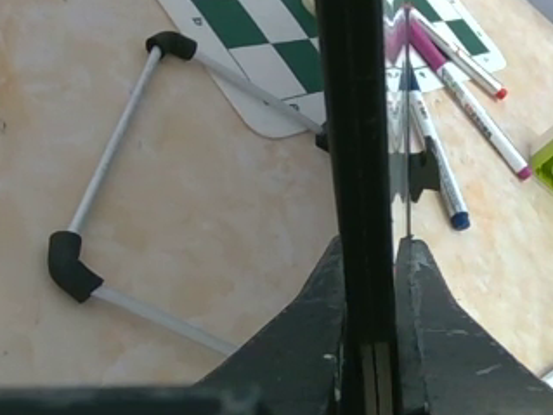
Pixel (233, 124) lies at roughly 363mm from the camera.
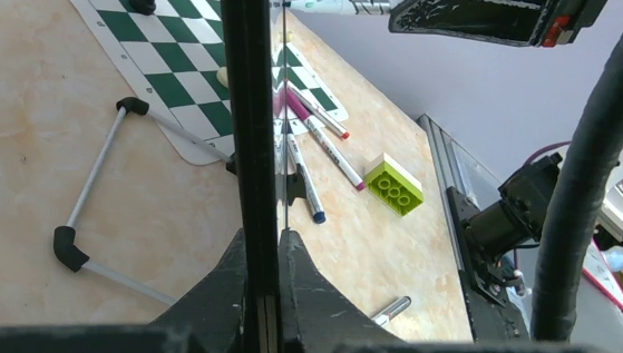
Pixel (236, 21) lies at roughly 63mm from the camera.
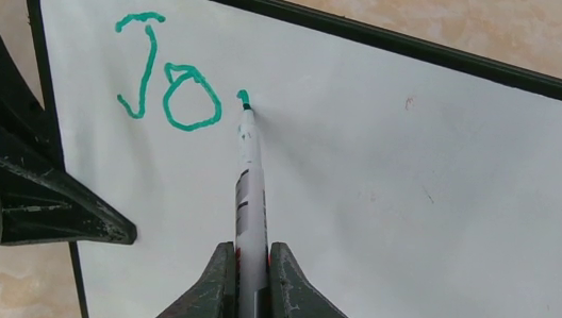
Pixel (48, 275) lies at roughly 374mm from the camera.
